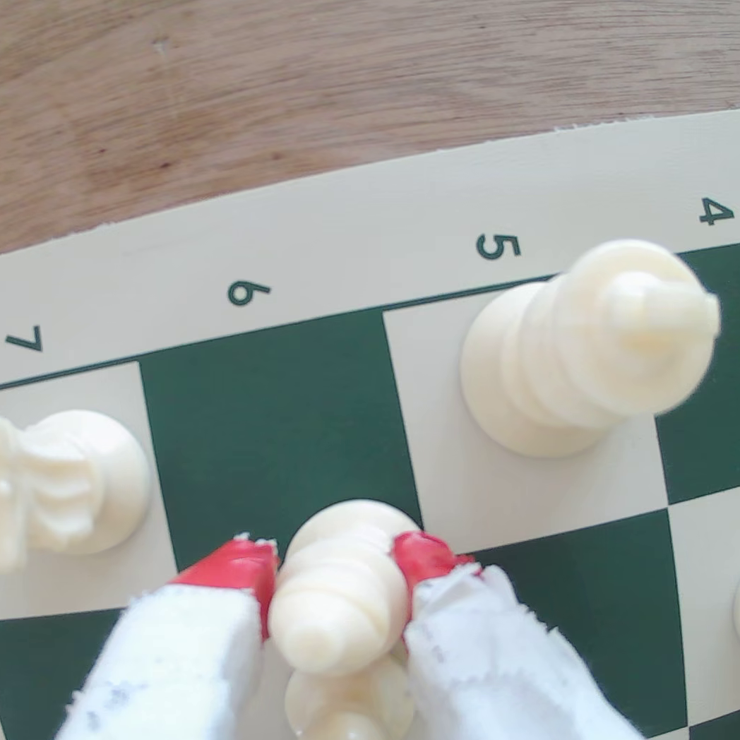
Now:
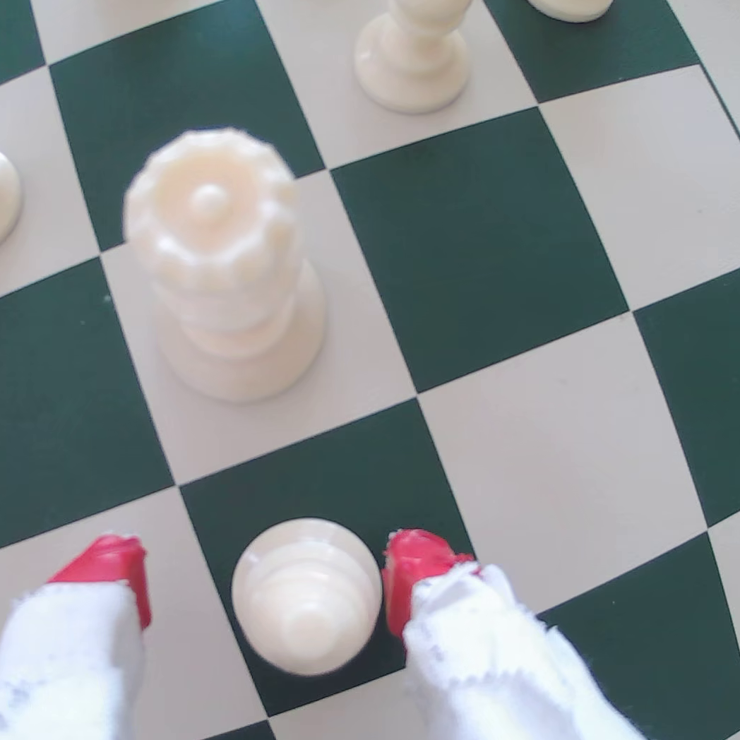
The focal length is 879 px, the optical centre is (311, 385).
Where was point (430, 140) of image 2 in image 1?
out of view
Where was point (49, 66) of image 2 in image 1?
out of view
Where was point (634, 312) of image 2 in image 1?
out of view
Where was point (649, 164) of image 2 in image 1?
out of view
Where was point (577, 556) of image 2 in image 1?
out of view
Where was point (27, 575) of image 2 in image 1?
out of view
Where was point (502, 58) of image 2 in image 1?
out of view
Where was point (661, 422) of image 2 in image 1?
out of view
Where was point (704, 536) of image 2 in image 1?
out of view
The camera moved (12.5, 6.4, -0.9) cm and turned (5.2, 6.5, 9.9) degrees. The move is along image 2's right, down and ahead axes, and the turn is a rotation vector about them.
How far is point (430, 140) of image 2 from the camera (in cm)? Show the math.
Same point in image 1: out of view, so can't triangulate
Depth by eye ≈ 13.4 cm
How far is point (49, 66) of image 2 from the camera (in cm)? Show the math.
Same point in image 1: out of view, so can't triangulate
Depth by eye ≈ 13.6 cm
